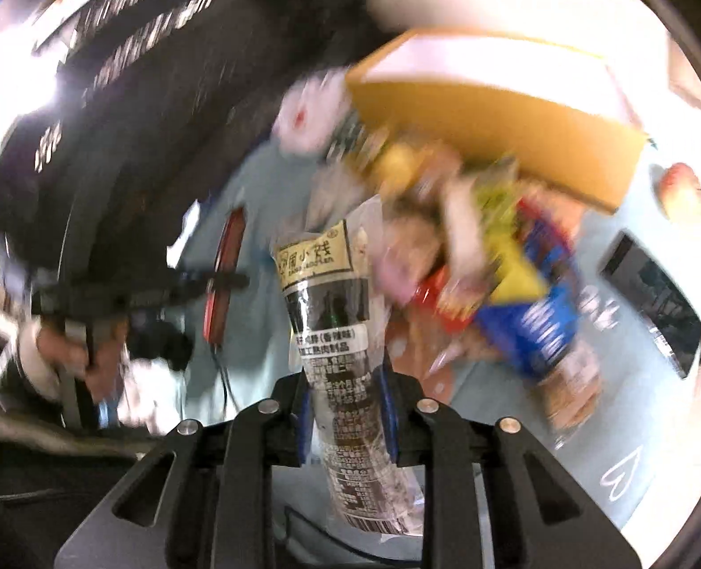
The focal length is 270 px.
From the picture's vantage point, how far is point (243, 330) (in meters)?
0.296

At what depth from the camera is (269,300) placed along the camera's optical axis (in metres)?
0.300

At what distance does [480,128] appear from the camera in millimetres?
206

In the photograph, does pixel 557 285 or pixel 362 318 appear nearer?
pixel 362 318

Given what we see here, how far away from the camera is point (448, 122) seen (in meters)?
0.223

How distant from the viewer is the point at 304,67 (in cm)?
41.5

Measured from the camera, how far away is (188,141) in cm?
34.7

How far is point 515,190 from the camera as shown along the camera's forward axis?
20.6 cm

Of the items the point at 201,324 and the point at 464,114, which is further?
the point at 201,324

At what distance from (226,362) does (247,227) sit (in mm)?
191

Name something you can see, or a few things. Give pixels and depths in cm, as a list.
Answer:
- red bar [218,316]: 22.3 cm
- cardboard box [494,115]: 18.4 cm

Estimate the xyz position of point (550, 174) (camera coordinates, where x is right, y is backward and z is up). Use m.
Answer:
(0.194, -0.197, 0.107)

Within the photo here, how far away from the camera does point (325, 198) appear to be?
0.911 ft

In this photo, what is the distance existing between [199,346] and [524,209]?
0.398m

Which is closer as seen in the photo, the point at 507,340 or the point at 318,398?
the point at 318,398

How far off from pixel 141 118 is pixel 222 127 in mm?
149

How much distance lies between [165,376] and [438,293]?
1.252 feet

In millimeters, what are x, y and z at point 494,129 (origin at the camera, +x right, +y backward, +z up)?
(133, -197, 143)
